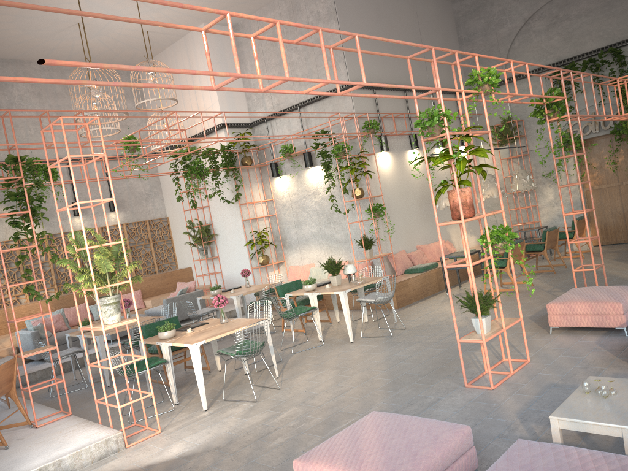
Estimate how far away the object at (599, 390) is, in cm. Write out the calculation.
Edges: (581, 387), (616, 391)
Real size: about 25.2 cm
Size in the image = sqrt((616 - 581)^2 + (391 - 387)^2) = 35 px
Focal length: about 540 px
Distance from the camera = focal length * real size / size in the image = 540 * 25.2 / 35 = 388.8 cm
